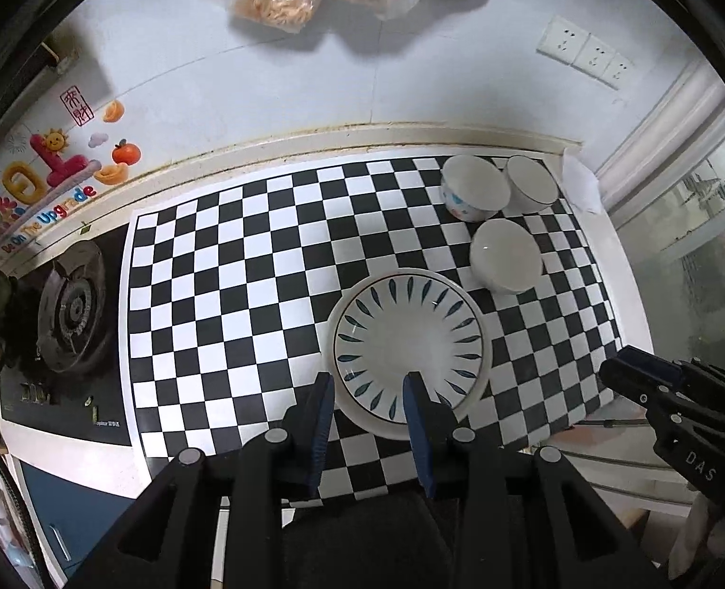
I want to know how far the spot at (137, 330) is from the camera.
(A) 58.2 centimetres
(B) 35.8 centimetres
(B)
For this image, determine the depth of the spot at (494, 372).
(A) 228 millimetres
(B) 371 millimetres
(B)
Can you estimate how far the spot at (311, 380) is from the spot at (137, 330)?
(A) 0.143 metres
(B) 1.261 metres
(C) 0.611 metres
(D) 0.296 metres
(D)
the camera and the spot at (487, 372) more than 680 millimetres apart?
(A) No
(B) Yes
(A)
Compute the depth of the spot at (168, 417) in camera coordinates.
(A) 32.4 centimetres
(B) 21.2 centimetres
(A)
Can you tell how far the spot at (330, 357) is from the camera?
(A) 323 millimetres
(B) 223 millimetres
(A)
